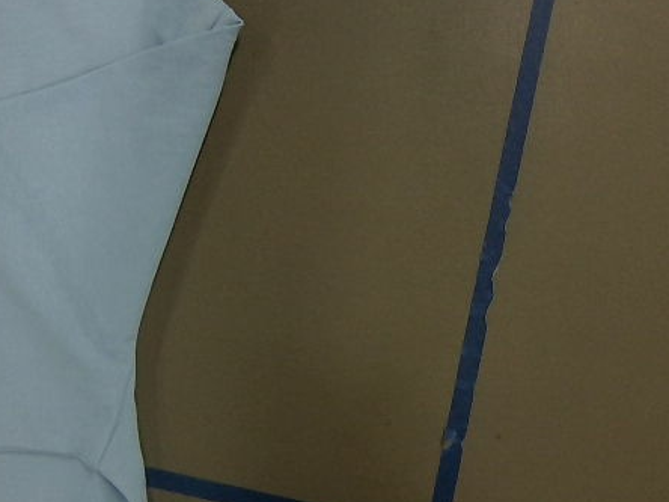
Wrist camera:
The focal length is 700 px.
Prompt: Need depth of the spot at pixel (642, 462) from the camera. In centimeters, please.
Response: 34.6

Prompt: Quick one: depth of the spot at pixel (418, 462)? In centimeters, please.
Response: 34.9

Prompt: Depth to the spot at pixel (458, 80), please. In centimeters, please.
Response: 35.7

